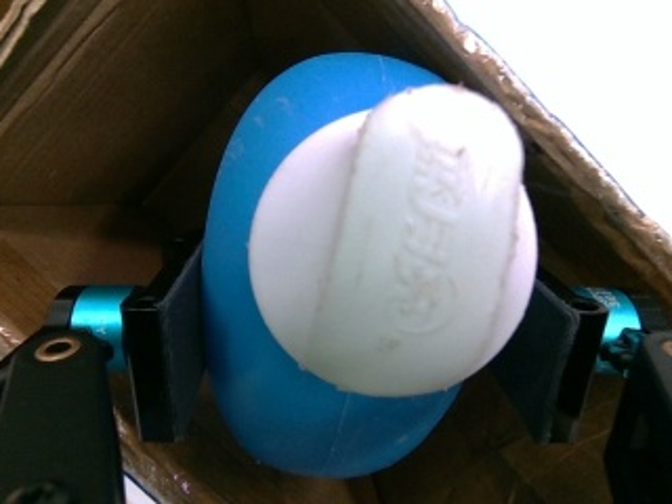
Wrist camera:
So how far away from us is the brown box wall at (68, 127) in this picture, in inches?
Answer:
4.2
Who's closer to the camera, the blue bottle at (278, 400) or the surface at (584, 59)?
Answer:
blue bottle at (278, 400)
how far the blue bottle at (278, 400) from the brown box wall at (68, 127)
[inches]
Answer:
3.2
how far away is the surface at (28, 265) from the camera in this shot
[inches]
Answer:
3.7
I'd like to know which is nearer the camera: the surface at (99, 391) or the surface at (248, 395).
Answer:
surface at (99, 391)
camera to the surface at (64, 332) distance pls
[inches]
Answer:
2.6
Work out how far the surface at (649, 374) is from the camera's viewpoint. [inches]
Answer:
2.6
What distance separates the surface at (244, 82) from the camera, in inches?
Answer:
8.5
